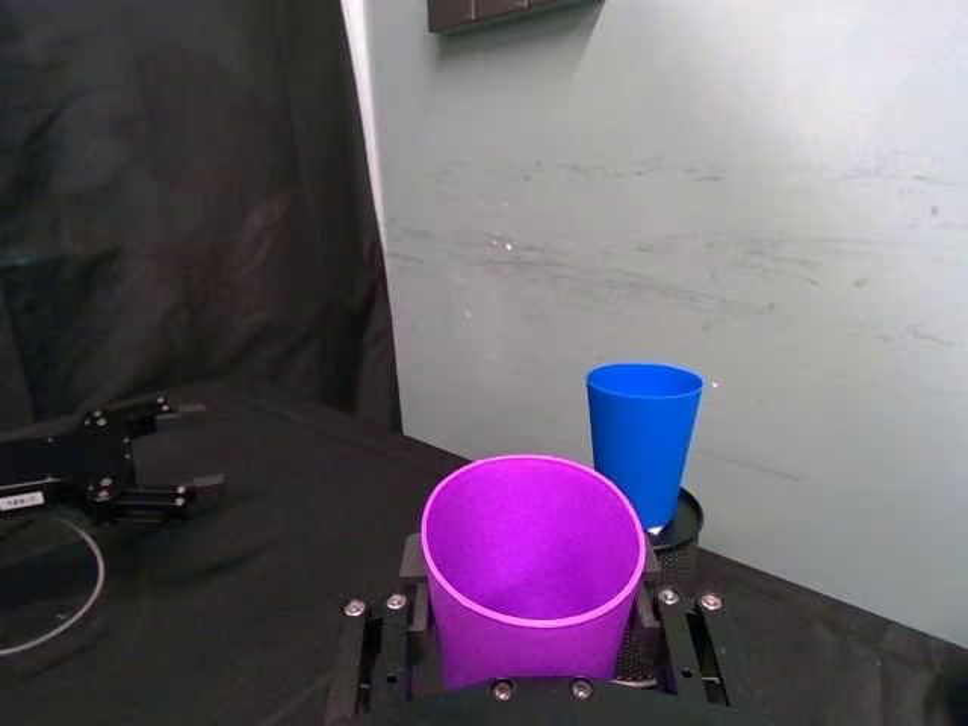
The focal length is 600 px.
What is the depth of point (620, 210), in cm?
74.2
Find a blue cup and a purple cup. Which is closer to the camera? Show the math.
Blue cup: pixel (643, 404), depth ≈ 30.2 cm
Purple cup: pixel (533, 540), depth ≈ 16.8 cm
Compare the depths: 16.8 < 30.2
Closer to the camera: purple cup
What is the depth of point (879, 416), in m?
0.60
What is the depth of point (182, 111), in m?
0.80
